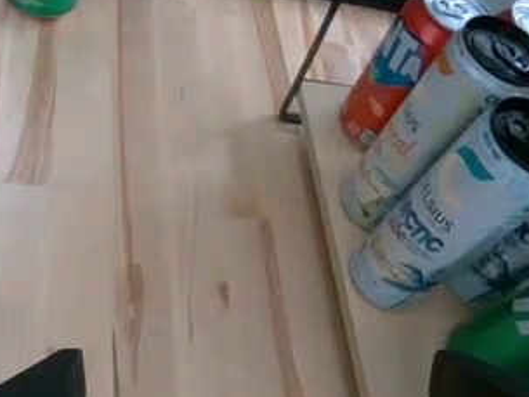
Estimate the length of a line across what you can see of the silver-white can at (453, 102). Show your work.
Real size ≈ 15.8 cm
Edges: (345, 211), (524, 32)
Size in pixels = √((524 - 345)² + (211 - 32)²) = 253 px
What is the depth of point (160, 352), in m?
0.391
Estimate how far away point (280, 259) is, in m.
0.452
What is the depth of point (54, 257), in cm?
40.2
